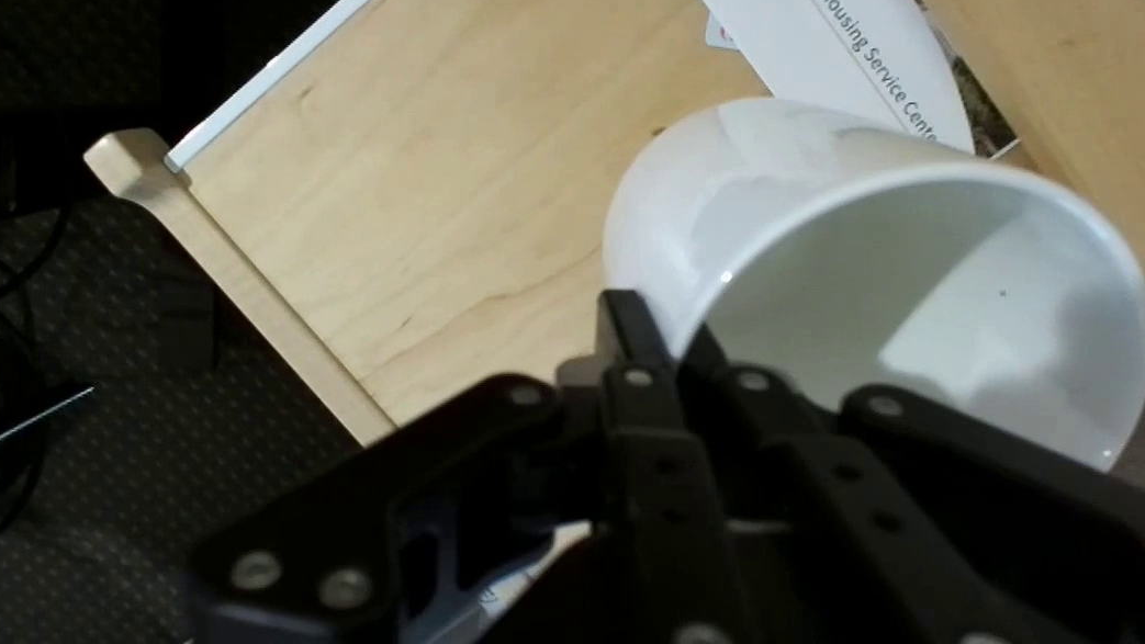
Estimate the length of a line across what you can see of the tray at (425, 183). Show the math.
Physical size ≈ 24.9 cm
Edges: (244, 313), (704, 8)
Size in pixels = √((704 − 244)² + (313 − 8)²) = 552 px
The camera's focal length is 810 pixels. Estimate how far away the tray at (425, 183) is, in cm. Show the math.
Depth = focal length × physical size / size in pixels = 810 × 24.9 / 552 = 36.5 cm
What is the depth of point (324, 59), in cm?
35.6
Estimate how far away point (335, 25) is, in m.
0.356
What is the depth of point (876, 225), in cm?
20.2
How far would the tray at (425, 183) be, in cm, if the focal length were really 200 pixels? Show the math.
Depth = focal length × physical size / size in pixels = 200 × 24.9 / 552 = 9.0 cm
